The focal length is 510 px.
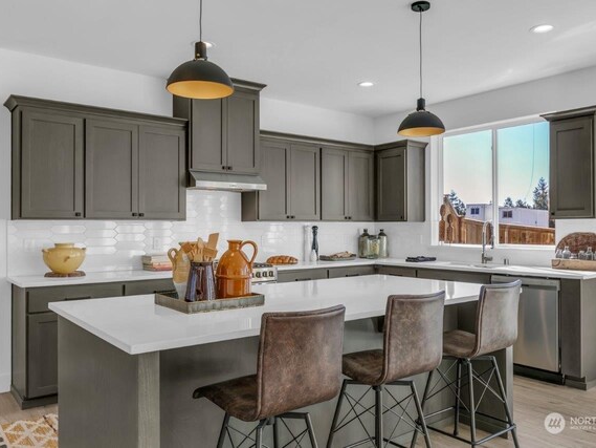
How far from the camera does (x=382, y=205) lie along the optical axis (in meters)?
6.35

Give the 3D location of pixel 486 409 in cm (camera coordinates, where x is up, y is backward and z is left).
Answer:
(-119, -322, -121)

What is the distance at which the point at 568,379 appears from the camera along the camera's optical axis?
420 centimetres

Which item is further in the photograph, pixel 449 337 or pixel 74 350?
pixel 449 337

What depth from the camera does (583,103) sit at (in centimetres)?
467

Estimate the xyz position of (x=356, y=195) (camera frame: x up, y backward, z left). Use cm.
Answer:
(35, -629, -73)

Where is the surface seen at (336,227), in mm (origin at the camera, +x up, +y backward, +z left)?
(-40, -6442, -494)

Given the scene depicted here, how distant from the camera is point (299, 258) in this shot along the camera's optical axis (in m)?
6.08

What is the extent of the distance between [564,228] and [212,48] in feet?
11.8

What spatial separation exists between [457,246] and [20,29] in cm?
470

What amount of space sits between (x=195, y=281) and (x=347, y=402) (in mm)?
1124

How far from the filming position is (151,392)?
1.82 meters

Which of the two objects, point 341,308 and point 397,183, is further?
point 397,183

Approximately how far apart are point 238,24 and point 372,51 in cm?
119

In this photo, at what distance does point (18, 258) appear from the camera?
13.9ft

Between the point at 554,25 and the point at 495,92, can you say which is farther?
the point at 495,92

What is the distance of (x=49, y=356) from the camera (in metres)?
3.87

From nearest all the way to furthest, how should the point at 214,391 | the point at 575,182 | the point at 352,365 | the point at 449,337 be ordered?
the point at 214,391, the point at 352,365, the point at 449,337, the point at 575,182

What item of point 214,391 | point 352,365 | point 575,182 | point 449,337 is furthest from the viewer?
point 575,182

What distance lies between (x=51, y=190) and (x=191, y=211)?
4.61 feet

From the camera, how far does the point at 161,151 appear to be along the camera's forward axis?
4.69 metres

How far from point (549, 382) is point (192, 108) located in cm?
402

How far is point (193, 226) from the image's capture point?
5.23 metres
